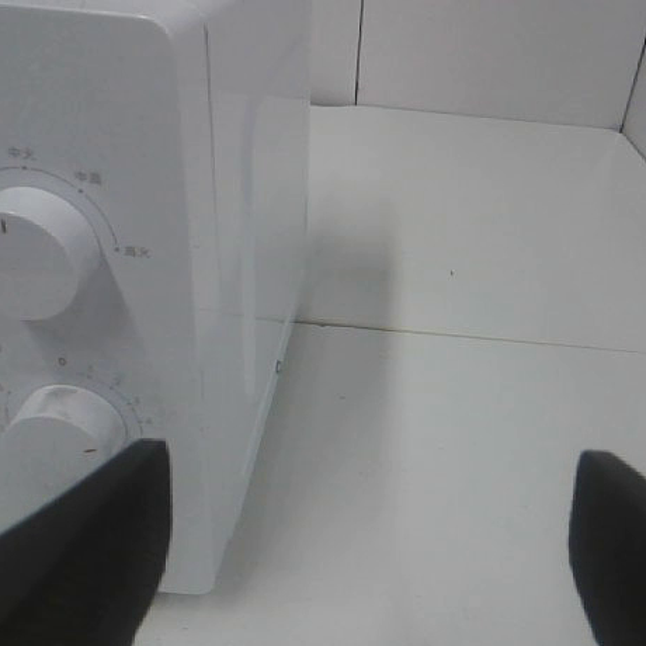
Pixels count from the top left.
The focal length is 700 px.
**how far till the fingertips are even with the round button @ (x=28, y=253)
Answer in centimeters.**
10cm

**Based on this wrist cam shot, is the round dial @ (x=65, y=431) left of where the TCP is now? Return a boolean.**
true

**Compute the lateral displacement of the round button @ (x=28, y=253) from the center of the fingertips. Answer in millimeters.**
left by 99mm

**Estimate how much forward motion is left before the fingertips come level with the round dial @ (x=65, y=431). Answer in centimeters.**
11cm

